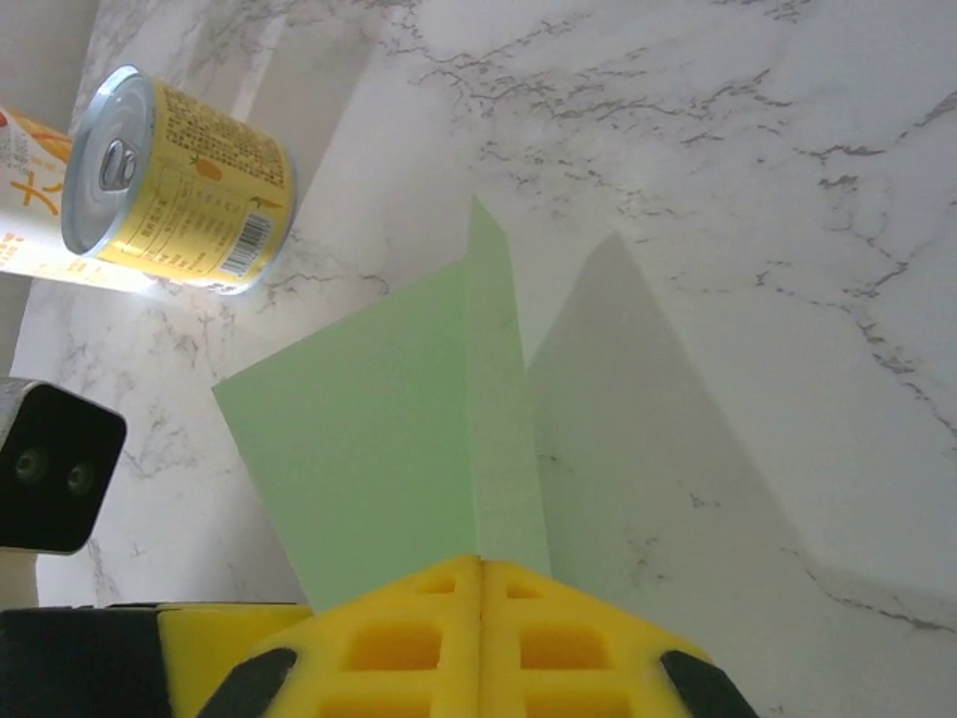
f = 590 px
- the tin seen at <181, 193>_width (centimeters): 9
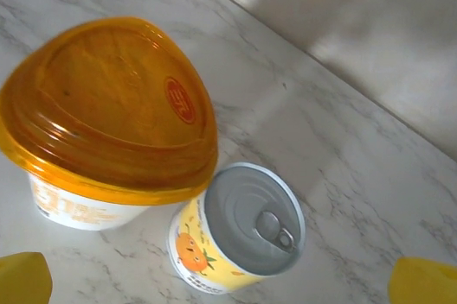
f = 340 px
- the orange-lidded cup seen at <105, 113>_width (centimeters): 9
